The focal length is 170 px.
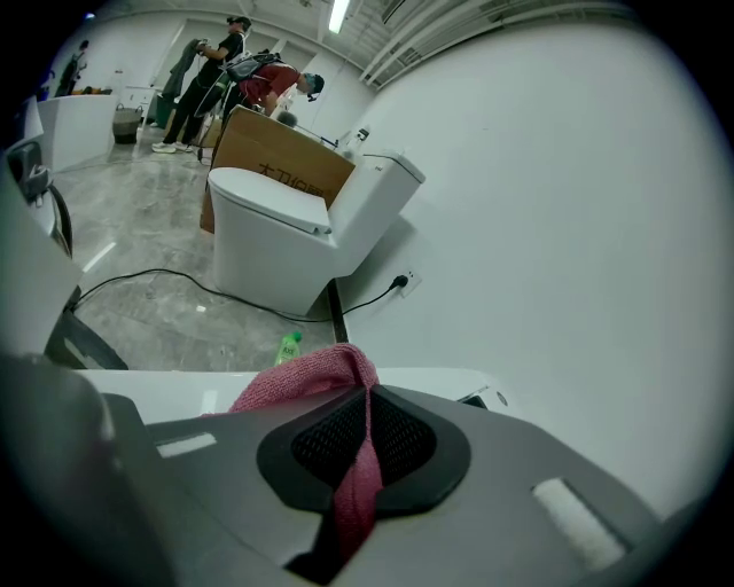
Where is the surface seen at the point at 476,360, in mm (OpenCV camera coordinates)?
(240, 141, 329)

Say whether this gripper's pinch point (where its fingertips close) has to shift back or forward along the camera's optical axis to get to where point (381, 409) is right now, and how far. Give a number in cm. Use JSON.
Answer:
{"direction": "back", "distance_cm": 1.9}

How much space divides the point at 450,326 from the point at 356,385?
0.367 metres

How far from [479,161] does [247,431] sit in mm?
745

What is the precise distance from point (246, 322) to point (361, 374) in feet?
2.091

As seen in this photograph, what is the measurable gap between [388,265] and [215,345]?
2.197 ft

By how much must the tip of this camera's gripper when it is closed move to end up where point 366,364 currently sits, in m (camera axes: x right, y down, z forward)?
(0.007, -0.007, 0.005)

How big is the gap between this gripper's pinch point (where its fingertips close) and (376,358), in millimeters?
491

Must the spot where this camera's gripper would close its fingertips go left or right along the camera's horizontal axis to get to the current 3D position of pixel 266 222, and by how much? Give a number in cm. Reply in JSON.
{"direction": "left", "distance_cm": 27.5}

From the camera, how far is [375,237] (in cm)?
56.2

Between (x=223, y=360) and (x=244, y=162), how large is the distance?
836mm

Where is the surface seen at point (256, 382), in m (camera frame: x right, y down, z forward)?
(-0.066, 0.052, 0.088)

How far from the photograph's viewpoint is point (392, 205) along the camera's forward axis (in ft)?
1.622

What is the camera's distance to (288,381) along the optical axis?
9.4 centimetres

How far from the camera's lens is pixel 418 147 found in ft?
2.359

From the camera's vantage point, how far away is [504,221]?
34.4 centimetres

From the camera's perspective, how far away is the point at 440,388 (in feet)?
0.501

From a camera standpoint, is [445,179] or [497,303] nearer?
[497,303]

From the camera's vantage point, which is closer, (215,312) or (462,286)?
(462,286)

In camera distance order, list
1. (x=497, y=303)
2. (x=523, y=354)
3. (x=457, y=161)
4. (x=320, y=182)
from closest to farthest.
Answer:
(x=523, y=354) < (x=497, y=303) < (x=457, y=161) < (x=320, y=182)

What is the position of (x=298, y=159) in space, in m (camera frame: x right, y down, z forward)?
(-0.318, -0.640, 0.658)

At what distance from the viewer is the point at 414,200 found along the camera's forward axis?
635mm

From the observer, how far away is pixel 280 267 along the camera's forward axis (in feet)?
1.795

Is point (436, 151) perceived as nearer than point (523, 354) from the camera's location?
No

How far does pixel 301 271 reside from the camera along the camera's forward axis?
57.8cm

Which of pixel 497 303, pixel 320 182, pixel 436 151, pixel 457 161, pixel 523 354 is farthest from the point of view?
pixel 320 182

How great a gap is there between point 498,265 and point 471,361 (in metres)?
0.228
